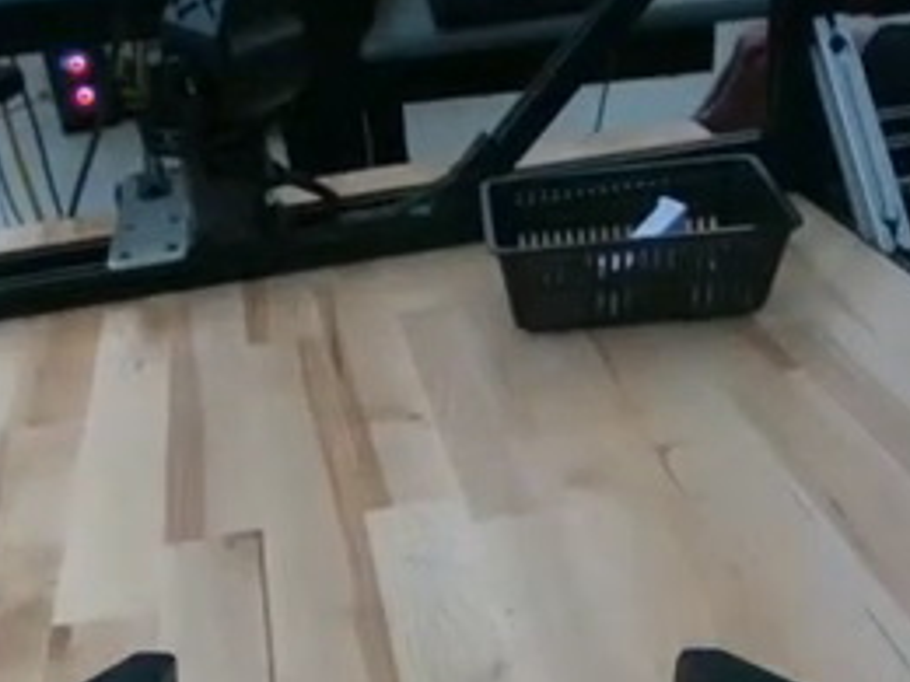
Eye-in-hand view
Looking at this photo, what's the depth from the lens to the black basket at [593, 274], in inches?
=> 22.9 in
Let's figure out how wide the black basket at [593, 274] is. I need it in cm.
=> 14.6 cm
